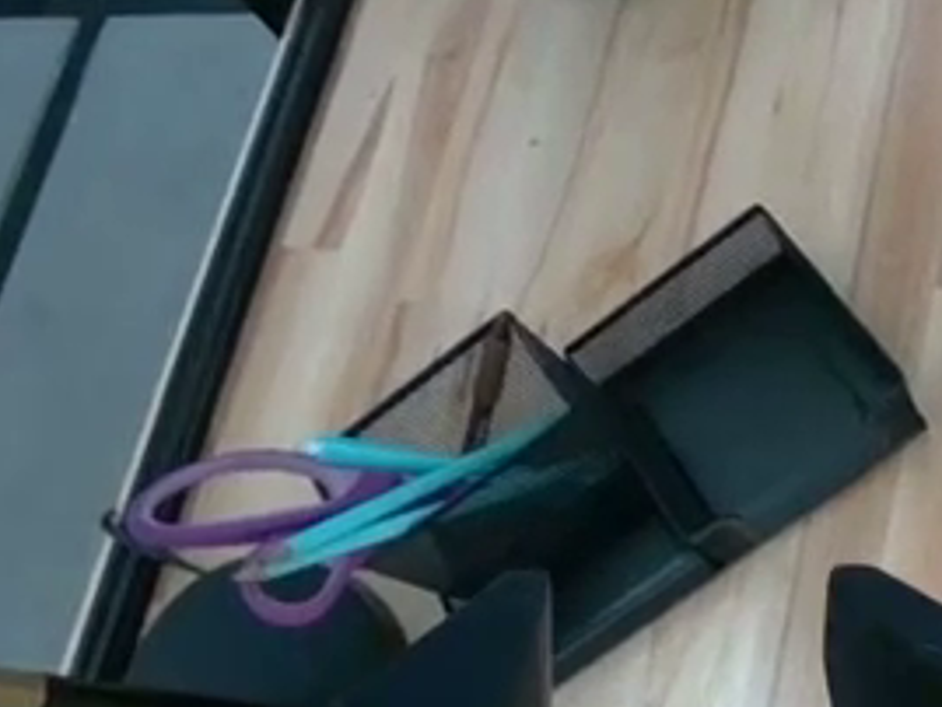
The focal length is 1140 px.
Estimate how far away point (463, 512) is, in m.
0.425
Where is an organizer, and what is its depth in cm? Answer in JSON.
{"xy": [719, 404], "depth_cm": 49.6}
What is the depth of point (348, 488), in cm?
40.5
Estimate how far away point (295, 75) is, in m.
0.644
